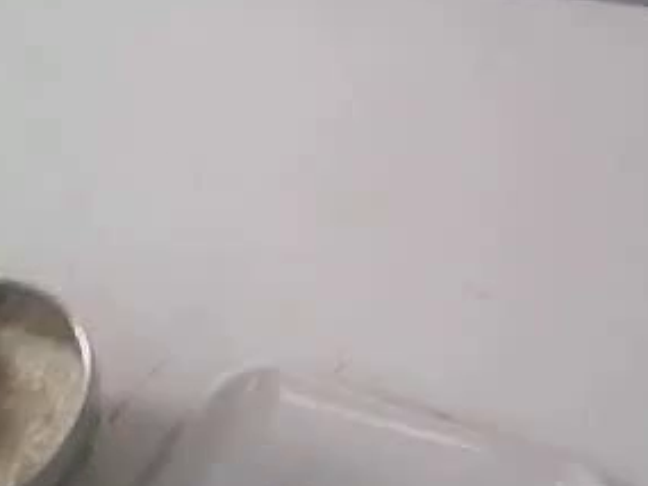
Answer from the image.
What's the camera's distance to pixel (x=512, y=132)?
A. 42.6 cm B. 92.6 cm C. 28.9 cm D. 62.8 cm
D.
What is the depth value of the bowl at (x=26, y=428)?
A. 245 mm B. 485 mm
B.
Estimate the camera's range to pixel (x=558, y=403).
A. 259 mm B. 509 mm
B.
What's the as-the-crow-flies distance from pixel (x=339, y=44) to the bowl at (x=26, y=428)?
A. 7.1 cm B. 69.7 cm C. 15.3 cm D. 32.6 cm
D.
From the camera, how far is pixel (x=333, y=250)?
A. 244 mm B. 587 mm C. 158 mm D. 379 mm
B.
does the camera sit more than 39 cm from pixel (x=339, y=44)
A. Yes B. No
A.
